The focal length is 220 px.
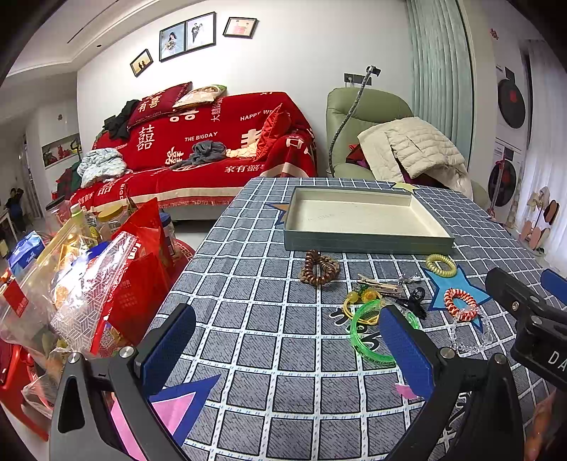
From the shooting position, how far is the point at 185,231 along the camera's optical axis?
146.9cm

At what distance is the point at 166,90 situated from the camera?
1499mm

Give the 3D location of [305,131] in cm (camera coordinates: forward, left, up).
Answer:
(157.1, -15.3, 87.6)

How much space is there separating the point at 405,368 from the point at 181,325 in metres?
0.102

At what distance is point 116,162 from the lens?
1.550 m

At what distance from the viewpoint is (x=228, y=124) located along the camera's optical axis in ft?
5.140

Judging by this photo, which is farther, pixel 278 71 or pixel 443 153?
pixel 278 71

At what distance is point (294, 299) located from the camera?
252 mm

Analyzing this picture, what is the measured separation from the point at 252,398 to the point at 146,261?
302 mm

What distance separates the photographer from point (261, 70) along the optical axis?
1.530 m

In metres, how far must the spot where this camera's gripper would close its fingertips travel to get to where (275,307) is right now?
0.118

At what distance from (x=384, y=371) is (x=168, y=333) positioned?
18.4 cm

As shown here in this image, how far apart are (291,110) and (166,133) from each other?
114.4 centimetres

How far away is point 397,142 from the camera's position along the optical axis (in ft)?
2.637

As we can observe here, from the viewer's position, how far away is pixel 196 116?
1555 mm

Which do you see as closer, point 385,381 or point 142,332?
point 385,381

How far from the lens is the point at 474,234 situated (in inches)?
14.18

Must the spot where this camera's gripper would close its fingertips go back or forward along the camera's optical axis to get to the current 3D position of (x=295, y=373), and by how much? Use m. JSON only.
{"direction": "forward", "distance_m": 0.041}

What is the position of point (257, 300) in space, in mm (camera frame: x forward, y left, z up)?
(251, 34, -68)

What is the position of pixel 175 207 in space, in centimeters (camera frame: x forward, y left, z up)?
(133.6, 75.0, 23.9)

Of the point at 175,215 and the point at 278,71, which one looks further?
the point at 278,71

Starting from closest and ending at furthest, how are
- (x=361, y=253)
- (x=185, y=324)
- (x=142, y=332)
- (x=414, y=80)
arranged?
(x=185, y=324) → (x=361, y=253) → (x=142, y=332) → (x=414, y=80)

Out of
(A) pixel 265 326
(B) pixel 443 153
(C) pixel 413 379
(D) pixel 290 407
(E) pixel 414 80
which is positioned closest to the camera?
(C) pixel 413 379

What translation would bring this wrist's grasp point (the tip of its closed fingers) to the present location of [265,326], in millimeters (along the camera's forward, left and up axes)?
(87, 21, -54)

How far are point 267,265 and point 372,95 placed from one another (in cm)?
160.1

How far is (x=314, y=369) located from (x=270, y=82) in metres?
2.107

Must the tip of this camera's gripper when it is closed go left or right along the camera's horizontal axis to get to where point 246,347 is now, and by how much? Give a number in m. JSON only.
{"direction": "left", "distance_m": 0.038}
